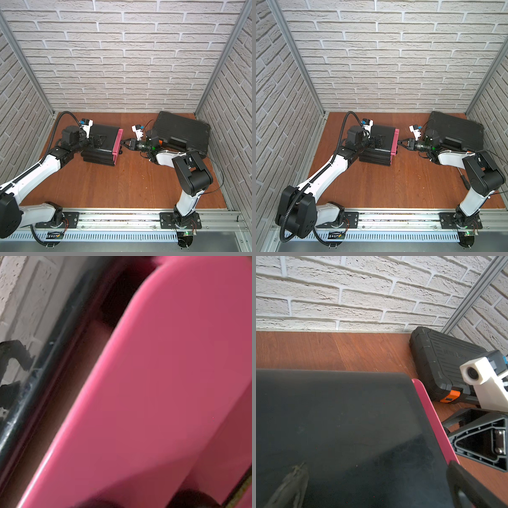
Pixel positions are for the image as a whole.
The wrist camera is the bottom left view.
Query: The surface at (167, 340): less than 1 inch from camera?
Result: no
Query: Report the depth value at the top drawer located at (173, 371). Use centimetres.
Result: 8.8 centimetres
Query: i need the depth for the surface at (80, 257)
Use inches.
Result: 3.9 inches
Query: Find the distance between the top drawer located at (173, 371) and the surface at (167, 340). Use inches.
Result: 0.4 inches
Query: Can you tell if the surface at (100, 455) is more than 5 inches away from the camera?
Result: no
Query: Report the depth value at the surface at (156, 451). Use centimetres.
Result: 9.7 centimetres
